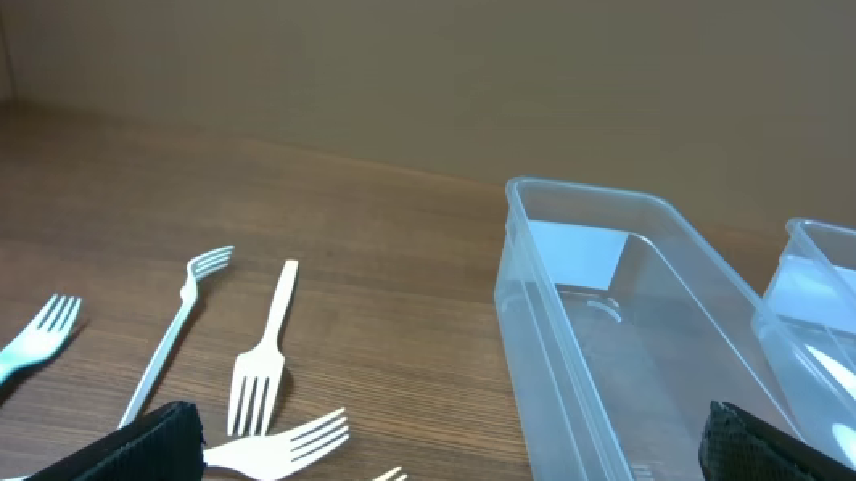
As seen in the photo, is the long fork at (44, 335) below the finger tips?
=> no
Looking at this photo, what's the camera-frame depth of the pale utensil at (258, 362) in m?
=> approx. 0.317 meters
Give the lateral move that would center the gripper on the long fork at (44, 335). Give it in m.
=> left: 0.246 meters
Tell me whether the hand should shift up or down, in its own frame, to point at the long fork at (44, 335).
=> down
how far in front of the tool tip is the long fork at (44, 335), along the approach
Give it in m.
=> approx. 0.182 meters
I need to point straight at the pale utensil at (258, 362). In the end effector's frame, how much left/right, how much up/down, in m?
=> left: 0.119 meters, then down: 0.133 meters
